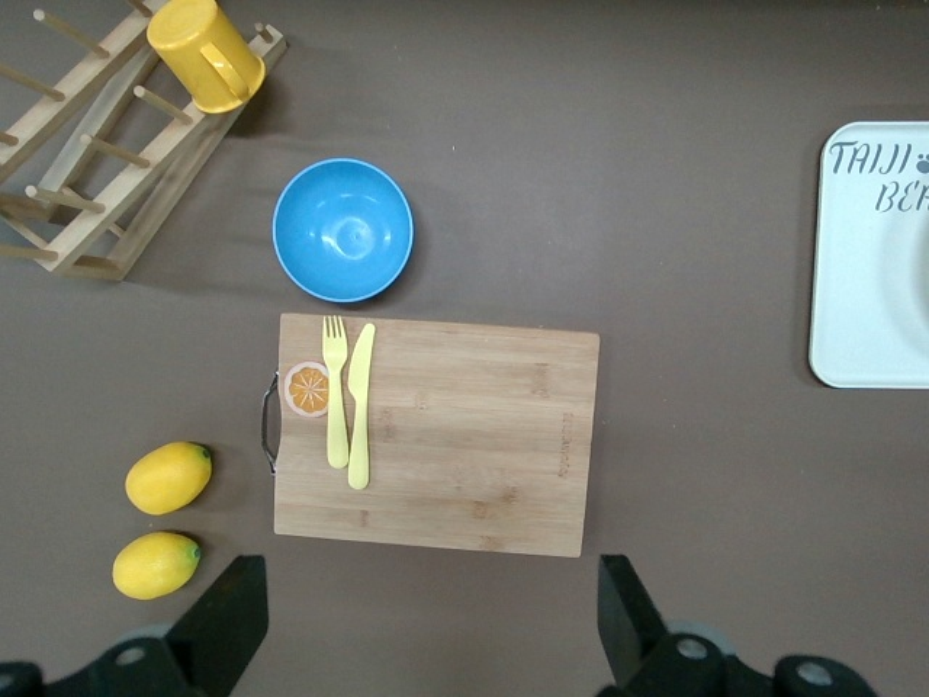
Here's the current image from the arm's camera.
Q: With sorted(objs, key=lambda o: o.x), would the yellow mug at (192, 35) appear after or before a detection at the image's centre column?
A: before
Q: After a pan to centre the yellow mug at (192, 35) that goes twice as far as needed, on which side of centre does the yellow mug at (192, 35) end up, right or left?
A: right
